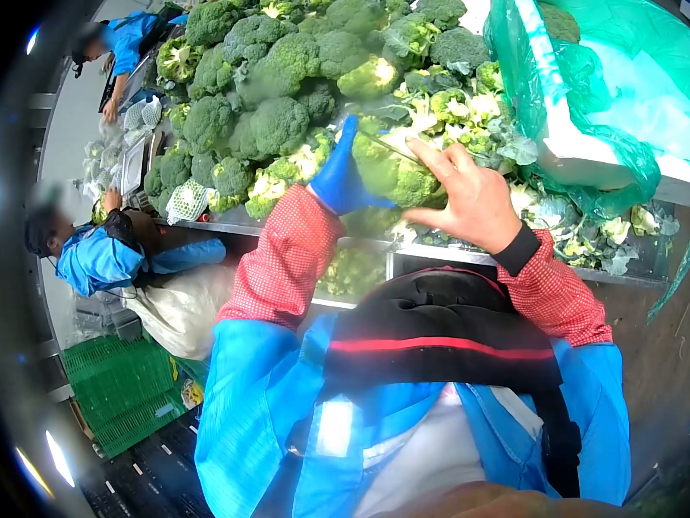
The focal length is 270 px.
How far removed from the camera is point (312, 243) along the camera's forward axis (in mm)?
326

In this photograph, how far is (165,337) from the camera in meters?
0.98

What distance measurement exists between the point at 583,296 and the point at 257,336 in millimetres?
372

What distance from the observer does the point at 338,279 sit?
1.32 m

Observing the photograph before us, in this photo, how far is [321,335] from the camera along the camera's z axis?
0.888ft

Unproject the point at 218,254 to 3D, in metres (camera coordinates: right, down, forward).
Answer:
(-0.591, -0.018, 1.135)

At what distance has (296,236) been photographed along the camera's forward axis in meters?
0.32

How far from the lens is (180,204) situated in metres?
0.70

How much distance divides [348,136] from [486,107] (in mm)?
241

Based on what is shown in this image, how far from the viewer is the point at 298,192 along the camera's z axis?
0.33m

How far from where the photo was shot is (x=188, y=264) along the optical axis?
3.444ft

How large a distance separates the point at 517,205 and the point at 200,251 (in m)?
1.16

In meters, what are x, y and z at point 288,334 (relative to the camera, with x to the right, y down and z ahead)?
(-0.069, 0.091, 0.308)

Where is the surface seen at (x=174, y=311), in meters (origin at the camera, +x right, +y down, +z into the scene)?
(-0.774, 0.232, 1.002)

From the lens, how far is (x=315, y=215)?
1.045 feet
